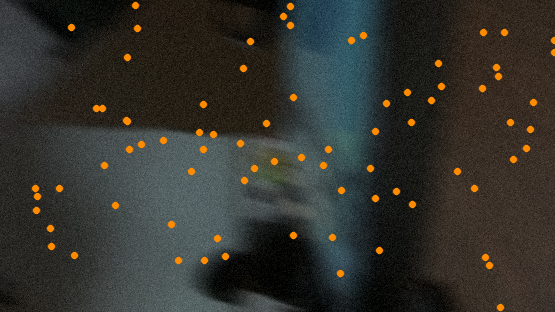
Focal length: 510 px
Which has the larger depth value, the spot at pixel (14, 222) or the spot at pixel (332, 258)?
The spot at pixel (14, 222)
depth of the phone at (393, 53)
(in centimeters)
4 cm
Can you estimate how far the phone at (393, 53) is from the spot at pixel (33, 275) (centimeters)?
359 cm
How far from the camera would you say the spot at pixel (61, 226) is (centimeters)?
315 cm
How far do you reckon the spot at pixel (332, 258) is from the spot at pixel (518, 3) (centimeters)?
33 cm
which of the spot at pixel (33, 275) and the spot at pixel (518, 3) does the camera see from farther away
The spot at pixel (33, 275)
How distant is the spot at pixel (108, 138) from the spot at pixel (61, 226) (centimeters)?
66 cm
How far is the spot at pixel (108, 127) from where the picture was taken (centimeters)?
87 cm
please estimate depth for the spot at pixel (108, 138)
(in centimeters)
292 cm
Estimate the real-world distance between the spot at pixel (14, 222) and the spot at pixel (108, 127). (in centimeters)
263 cm
